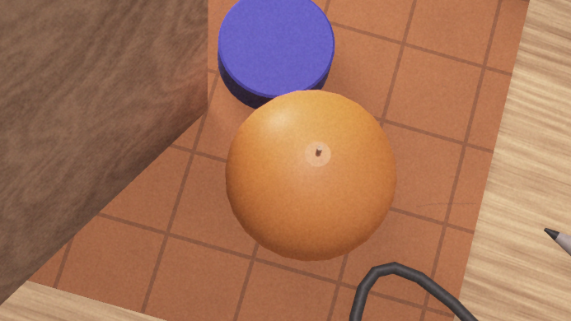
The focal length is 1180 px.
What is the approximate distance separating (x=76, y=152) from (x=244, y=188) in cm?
8.7

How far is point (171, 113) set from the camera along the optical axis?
0.563 metres

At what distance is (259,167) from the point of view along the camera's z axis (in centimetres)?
53.5

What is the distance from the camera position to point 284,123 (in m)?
0.539

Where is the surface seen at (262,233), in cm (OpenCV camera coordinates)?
(-1.1, 3.4, 54.7)

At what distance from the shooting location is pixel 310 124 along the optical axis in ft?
1.761

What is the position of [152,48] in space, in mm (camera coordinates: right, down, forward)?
(-52, -44, 467)

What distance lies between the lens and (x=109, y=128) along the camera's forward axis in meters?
0.501

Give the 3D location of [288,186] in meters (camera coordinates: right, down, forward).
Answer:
(0.001, 0.012, 0.530)

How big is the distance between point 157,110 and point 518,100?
20.2 centimetres

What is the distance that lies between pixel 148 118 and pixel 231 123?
8.1cm

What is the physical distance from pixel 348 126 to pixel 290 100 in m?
0.031

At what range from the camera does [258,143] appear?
1.770ft

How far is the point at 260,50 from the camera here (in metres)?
0.596

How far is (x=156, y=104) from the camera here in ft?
1.742

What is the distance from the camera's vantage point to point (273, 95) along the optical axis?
59.0 centimetres
